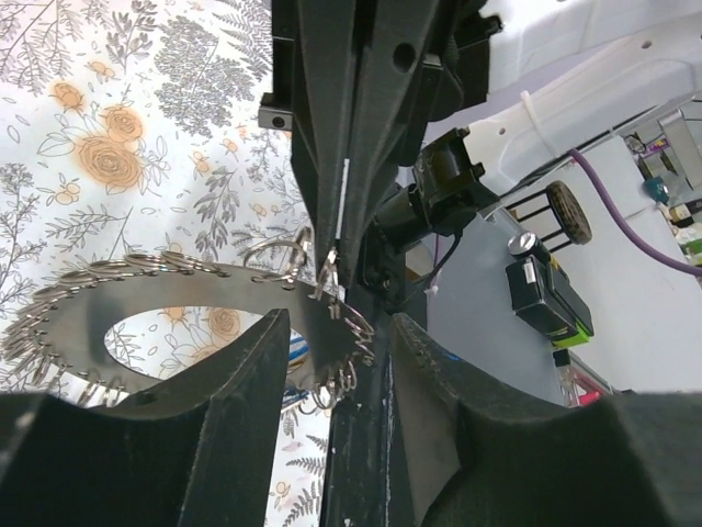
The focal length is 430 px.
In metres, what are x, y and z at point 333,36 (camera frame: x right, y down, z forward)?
(-0.003, -0.077, 0.143)

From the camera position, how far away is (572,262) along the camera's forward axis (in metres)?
2.45

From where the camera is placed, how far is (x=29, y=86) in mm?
290

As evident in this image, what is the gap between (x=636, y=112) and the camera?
0.35 metres

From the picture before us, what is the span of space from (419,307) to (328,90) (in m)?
0.40

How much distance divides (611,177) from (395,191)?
254.0cm

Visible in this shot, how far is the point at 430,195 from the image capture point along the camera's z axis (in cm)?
43.8

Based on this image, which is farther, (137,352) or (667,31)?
(667,31)

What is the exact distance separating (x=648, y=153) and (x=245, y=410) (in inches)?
126.88

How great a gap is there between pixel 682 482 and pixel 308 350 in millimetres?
161

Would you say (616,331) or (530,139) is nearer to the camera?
(530,139)

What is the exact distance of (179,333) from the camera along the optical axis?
294 mm

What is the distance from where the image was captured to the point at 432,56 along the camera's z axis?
0.18 metres

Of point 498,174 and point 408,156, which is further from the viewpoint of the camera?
point 498,174

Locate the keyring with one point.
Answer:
[165,291]

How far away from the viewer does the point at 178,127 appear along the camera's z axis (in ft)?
1.21

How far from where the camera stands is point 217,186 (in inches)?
14.70

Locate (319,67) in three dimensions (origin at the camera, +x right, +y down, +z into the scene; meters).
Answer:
(-0.008, -0.067, 0.145)
